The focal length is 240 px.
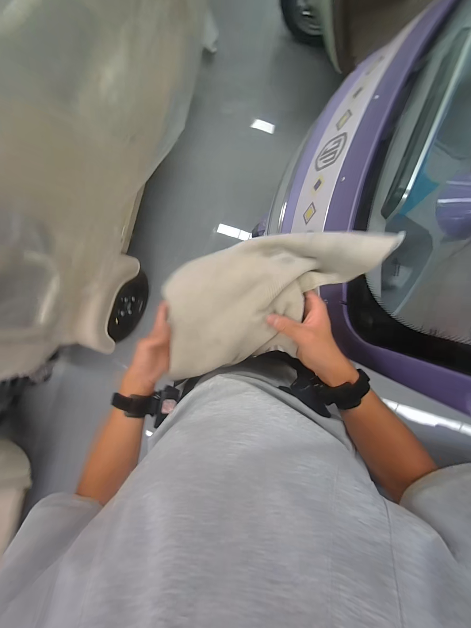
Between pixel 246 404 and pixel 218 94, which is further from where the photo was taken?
pixel 218 94

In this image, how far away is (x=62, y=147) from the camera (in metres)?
0.680

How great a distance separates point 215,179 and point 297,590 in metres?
2.721

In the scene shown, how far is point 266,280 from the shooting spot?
12.00 inches

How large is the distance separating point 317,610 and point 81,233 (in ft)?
3.301

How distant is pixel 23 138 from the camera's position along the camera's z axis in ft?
2.013

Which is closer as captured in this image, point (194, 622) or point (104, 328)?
point (194, 622)

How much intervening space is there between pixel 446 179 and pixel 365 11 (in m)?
1.009

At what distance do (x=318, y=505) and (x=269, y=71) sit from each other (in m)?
2.807

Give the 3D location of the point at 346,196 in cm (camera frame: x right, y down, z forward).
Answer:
(21.1, -22.2, 46.0)

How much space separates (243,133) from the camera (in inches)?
89.95

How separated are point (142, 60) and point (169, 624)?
4.289 feet

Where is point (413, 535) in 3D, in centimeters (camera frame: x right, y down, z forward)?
(12.6, 15.8, 17.2)

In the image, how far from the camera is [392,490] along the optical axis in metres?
0.325

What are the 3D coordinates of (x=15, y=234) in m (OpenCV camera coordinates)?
(-0.536, -0.193, 0.589)

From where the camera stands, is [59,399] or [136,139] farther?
[59,399]

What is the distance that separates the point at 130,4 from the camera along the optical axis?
2.400 ft

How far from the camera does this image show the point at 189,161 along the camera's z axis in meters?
2.216

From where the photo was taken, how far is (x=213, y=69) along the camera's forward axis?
6.274ft

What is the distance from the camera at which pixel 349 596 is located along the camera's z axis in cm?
13.9

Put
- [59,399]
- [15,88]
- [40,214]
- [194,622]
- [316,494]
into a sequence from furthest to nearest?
[59,399]
[40,214]
[15,88]
[316,494]
[194,622]

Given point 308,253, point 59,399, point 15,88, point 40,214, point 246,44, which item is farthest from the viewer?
point 246,44

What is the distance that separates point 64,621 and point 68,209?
2.975 feet
